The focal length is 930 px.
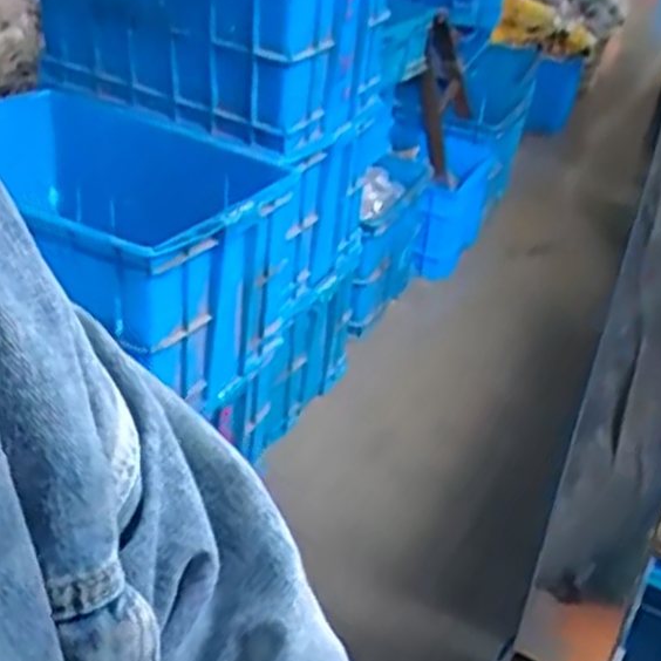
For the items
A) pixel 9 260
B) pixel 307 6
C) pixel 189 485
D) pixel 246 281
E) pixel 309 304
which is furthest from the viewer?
pixel 309 304

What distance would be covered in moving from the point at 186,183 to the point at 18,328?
1349 mm

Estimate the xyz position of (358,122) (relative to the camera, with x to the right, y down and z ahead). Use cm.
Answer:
(4.7, -35.5, 158.4)

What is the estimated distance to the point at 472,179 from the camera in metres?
2.10

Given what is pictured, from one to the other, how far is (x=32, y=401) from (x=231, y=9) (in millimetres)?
1153

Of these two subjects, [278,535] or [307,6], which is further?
[307,6]

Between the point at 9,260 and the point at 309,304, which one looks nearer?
the point at 9,260

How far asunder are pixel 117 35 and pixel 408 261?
3.330ft

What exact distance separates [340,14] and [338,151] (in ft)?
1.09

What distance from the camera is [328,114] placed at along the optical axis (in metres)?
1.49

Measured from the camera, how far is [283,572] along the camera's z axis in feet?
1.10

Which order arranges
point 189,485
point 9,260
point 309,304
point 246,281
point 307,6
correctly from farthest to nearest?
point 309,304 → point 246,281 → point 307,6 → point 189,485 → point 9,260

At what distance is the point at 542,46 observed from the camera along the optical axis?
6.384 feet

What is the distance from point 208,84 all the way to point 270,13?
215mm

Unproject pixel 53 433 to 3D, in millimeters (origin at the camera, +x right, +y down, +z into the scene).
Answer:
(-76, 28, 256)

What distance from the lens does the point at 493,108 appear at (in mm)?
2078

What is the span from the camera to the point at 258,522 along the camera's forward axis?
34.1cm

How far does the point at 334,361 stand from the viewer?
2.18 meters

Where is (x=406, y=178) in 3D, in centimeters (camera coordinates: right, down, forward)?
(17.1, -34.2, 208.6)

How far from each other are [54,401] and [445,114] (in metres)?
1.88

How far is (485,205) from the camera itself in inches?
86.15

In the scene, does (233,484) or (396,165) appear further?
(396,165)

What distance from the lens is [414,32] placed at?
5.255 feet
